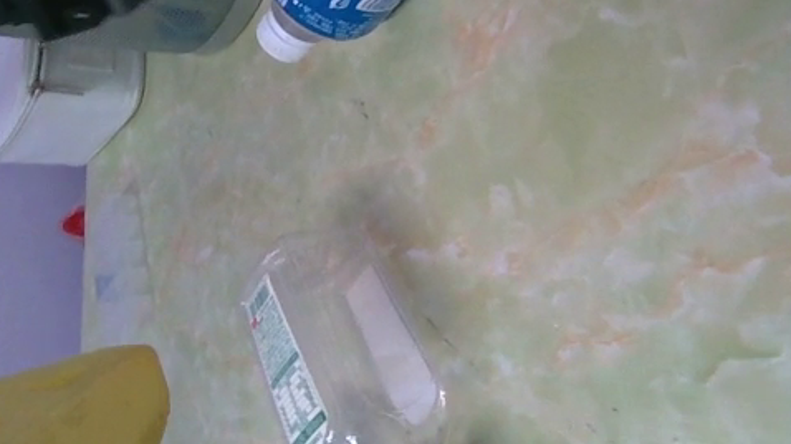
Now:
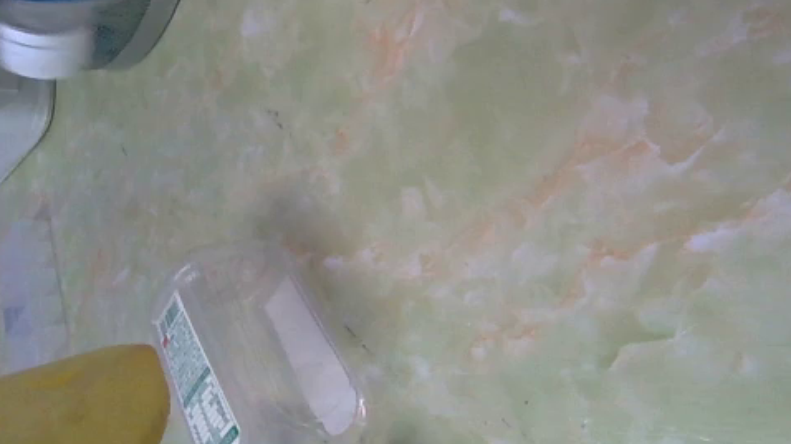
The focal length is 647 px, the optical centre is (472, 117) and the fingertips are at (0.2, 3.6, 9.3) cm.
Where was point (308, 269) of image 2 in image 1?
[391, 259]
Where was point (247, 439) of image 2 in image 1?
[334, 425]
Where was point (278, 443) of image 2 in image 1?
[363, 430]
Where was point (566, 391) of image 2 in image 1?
[658, 402]
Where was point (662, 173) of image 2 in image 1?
[773, 185]
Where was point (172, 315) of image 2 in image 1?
[262, 298]
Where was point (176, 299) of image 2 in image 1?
[266, 282]
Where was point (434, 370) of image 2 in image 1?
[518, 369]
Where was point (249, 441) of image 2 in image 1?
[335, 426]
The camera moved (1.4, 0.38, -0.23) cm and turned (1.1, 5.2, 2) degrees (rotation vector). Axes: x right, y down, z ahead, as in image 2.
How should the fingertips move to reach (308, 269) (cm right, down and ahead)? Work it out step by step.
Same point in image 1: (391, 259)
Lens distortion: small
Without the rotation = (391, 259) rotated by (-1.1, -5.2, -2) degrees = (335, 278)
Parallax in x = 335 - 308 = 27 px
Pixels from centre = 335 - 472 = -137 px
Depth = (focal length * move right - pixels from centre * move ahead) / parallax = (647 * 1.4 - (-137) * (-0.23)) / 27 = (905.8 - 31.51) / 27 = 874.29 / 27 = 32.4 cm
Right of the camera = (x - centre x) * depth / focal length = (308 - 472) * 32.4 / 647 = -8.2 cm
Down from the camera = (y - centre y) * depth / focal length = (269 - 117) * 32.4 / 647 = 7.6 cm
From the fingertips = (right, down, depth) - fingertips = (-8.2, 7.6, 32.4) - (0.2, 3.6, 9.3) = (-8.4, 4.0, 23.1) cm
Would closing now pinch that exact spot? no
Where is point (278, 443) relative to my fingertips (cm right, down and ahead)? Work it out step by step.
Same point in image 1: (363, 430)
Lens distortion: small
Without the rotation = (363, 430) rotated by (-1.1, -5.2, -2) degrees = (312, 456)
Parallax in x = 312 - 278 = 34 px
Pixels from centre = 312 - 472 = -160 px
Depth = (focal length * move right - pixels from centre * move ahead) / parallax = (647 * 1.4 - (-160) * (-0.23)) / 34 = (905.8 - 36.8) / 34 = 869 / 34 = 25.6 cm
Right of the camera ~ -7.8 cm
Down from the camera ~ 13.0 cm
From the fingertips = (right, down, depth) - fingertips = (-7.8, 13.0, 25.6) - (0.2, 3.6, 9.3) = (-8.0, 9.4, 16.3) cm
Would closing now pinch that exact spot? no
